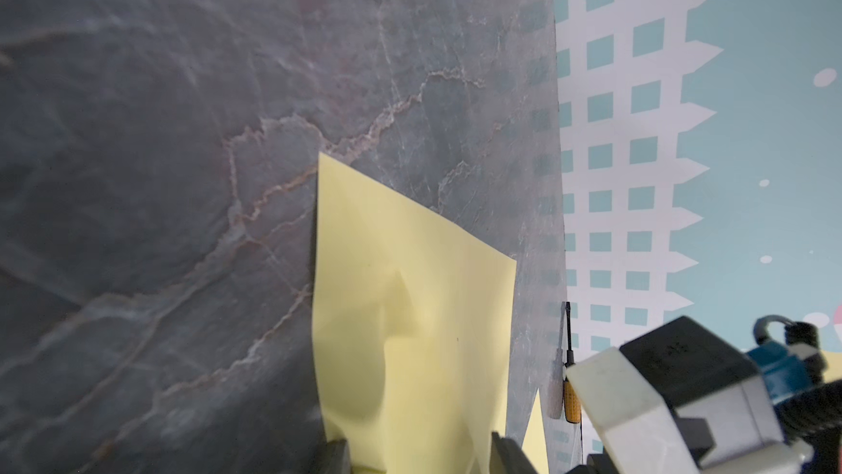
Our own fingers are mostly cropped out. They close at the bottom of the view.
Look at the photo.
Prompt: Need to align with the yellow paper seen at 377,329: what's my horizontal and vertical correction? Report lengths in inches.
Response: 0.5 inches to the left and 0.9 inches up in the end effector's frame.

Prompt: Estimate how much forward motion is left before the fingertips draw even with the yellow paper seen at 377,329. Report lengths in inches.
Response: Looks like 1.2 inches.

